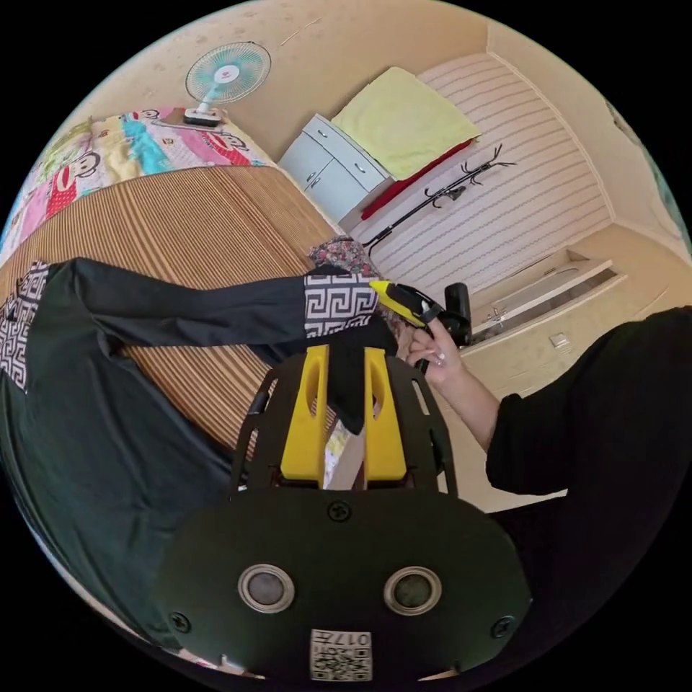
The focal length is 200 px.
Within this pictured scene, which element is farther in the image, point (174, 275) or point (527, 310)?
point (527, 310)

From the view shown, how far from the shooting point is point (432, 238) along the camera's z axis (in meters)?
1.842

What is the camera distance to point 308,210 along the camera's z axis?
667mm

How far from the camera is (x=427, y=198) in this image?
1480 millimetres

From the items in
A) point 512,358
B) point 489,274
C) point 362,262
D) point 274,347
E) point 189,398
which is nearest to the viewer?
point 189,398

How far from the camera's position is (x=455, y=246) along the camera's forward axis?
5.932 ft

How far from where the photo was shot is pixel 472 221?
156.0cm

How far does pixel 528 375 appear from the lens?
96.5 centimetres

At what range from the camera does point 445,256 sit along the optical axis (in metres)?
1.915

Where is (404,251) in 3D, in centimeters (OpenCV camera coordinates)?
(62.6, -115.5, 207.2)

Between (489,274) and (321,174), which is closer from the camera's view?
(321,174)

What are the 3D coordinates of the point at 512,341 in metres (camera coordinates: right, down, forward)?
(1.199, -0.096, 1.194)

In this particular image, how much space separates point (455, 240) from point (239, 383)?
231.7cm

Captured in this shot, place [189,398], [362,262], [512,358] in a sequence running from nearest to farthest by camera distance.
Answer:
1. [189,398]
2. [362,262]
3. [512,358]

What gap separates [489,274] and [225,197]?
2434mm

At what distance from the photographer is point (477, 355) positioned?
1388mm

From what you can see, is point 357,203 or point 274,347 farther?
point 357,203

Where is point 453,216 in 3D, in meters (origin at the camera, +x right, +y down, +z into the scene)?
(1.058, -1.384, 1.601)

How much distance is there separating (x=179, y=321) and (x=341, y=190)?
5.751 ft

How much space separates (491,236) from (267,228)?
86.54 inches

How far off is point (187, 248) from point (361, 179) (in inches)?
62.15

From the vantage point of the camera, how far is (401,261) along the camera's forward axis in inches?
84.77

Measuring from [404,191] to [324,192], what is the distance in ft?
2.554
